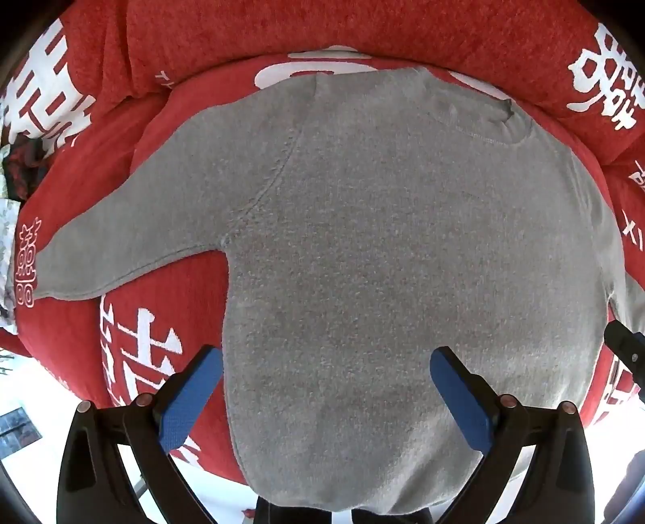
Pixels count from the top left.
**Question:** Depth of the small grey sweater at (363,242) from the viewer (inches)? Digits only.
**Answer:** 6.8

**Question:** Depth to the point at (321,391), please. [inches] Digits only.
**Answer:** 6.4

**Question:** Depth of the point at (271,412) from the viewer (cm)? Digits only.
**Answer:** 16.5

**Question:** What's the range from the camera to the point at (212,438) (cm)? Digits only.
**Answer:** 18.4

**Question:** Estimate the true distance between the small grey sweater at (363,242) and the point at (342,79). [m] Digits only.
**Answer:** 0.169

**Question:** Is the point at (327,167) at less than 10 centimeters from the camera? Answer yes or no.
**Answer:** no

